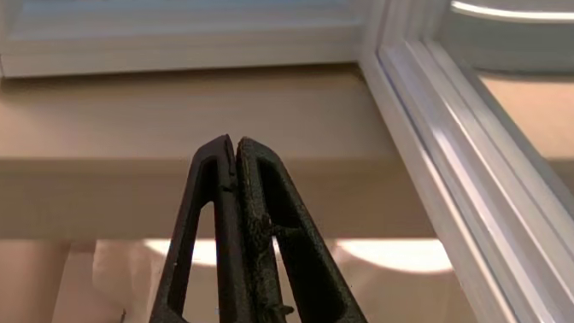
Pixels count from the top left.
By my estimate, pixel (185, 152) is 421 mm from the camera.
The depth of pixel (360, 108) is 497 mm.
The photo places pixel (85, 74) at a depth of 477 mm.
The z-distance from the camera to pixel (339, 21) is 513 mm.
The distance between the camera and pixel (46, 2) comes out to 486 mm.
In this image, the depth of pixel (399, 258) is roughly 697 mm.
